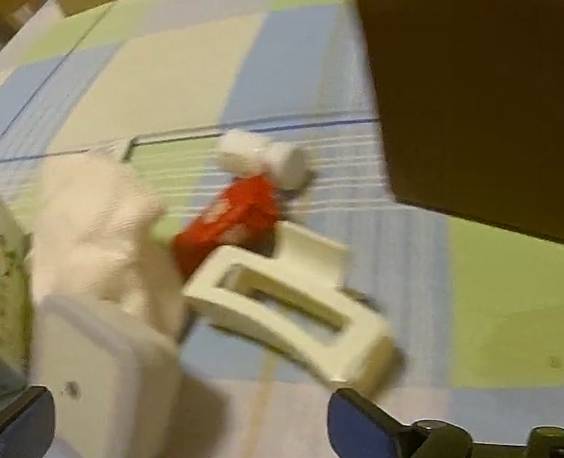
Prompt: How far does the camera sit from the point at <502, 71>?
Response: 191 millimetres.

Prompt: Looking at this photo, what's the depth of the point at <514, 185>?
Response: Close to 228 millimetres.

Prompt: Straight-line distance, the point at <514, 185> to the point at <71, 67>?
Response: The distance is about 438 millimetres.

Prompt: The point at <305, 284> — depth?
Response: Depth: 222 millimetres.

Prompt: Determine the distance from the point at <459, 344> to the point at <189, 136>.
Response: ~230 millimetres

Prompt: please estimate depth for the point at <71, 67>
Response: It's 504 millimetres away.

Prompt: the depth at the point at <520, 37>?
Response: Around 176 millimetres.

